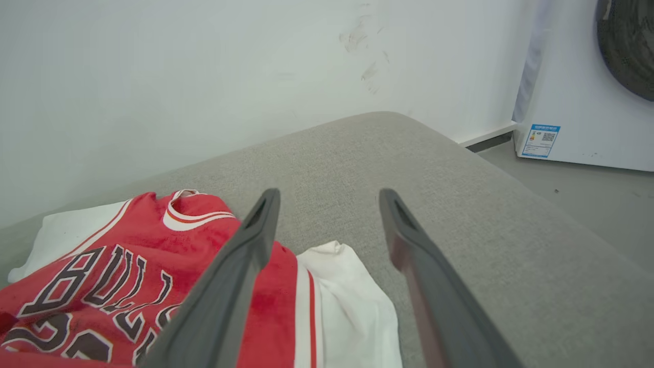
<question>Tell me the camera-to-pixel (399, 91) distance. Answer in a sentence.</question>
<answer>The distance between the lens and pixel (399, 91) is 0.663 m.</answer>
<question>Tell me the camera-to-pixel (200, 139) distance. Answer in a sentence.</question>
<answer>The distance between the lens and pixel (200, 139) is 0.581 m.</answer>
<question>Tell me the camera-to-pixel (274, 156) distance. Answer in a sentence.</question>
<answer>The distance between the lens and pixel (274, 156) is 0.388 m.</answer>
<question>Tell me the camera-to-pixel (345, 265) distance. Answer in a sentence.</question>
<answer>The distance between the lens and pixel (345, 265) is 0.205 m.</answer>
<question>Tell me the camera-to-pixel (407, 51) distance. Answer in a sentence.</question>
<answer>The distance between the lens and pixel (407, 51) is 0.615 m.</answer>
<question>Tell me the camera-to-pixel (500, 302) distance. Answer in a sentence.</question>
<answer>The distance between the lens and pixel (500, 302) is 0.178 m.</answer>
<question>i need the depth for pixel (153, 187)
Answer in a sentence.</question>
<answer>Pixel (153, 187) lies at roughly 0.383 m from the camera.</answer>
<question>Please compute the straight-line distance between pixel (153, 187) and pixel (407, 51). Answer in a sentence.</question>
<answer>The estimated distance from pixel (407, 51) to pixel (153, 187) is 0.622 m.</answer>
